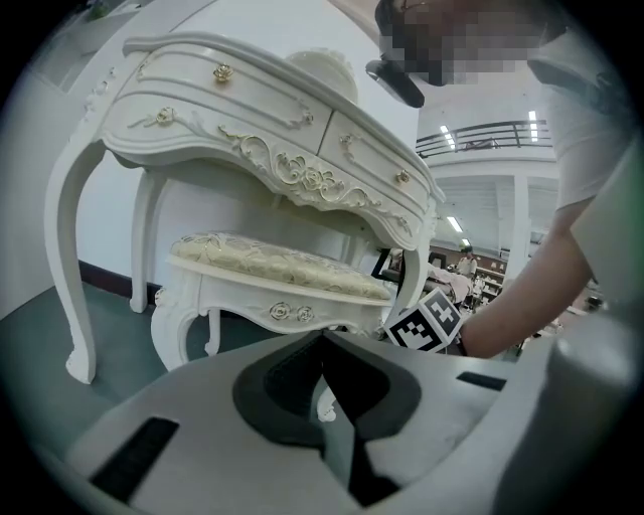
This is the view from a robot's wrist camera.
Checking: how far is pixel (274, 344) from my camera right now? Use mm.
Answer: Depth: 84 mm.
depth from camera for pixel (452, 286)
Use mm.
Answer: Approximately 527 mm.
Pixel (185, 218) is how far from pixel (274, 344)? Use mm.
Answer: 612 mm
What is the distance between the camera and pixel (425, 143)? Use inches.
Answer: Looks like 107.6 in.
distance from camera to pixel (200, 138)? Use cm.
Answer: Its depth is about 14.4 cm.
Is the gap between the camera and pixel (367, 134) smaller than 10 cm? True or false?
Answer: False.
